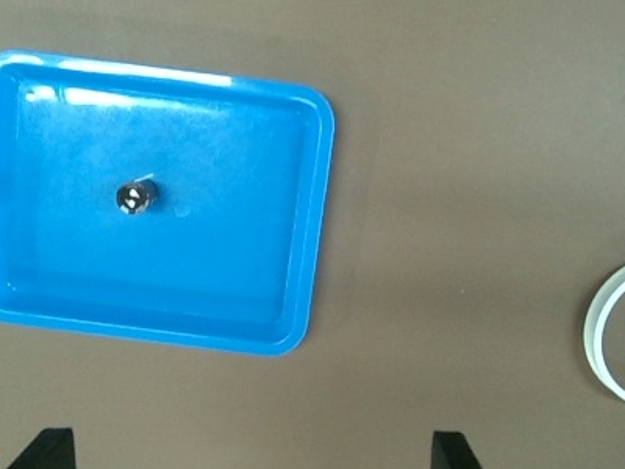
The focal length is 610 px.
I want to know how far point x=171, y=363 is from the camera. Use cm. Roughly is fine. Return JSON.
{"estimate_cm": 63}
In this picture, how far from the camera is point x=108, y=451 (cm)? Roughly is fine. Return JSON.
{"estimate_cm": 64}
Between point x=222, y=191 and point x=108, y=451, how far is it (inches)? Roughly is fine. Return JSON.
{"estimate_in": 12}
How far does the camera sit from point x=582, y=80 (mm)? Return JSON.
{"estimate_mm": 593}
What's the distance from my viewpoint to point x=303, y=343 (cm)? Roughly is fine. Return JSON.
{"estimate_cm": 63}
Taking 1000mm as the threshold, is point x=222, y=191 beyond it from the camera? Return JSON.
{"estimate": false}
